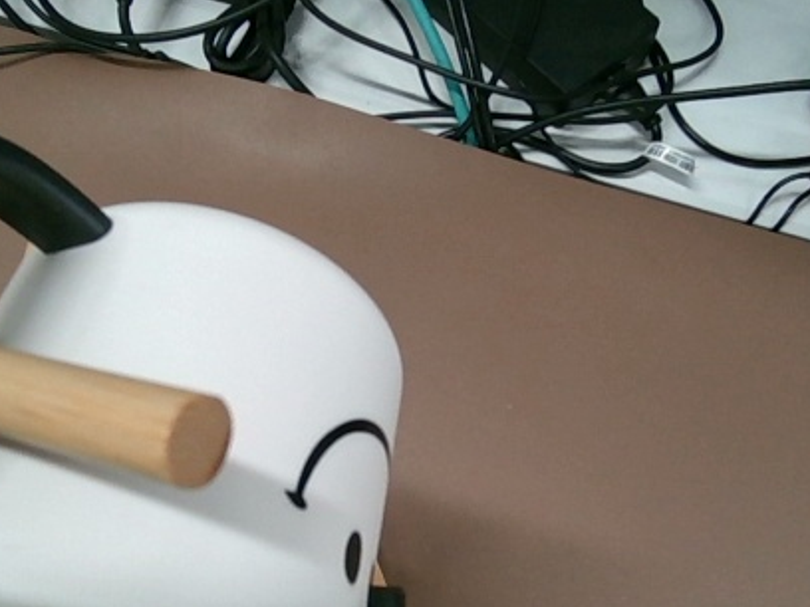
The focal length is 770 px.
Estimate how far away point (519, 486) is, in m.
0.405
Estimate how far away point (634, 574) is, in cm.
39.2
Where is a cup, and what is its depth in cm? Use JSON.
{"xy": [175, 550], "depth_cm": 10.7}
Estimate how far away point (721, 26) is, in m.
0.500
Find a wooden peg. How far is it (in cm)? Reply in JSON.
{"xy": [46, 405], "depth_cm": 8.4}
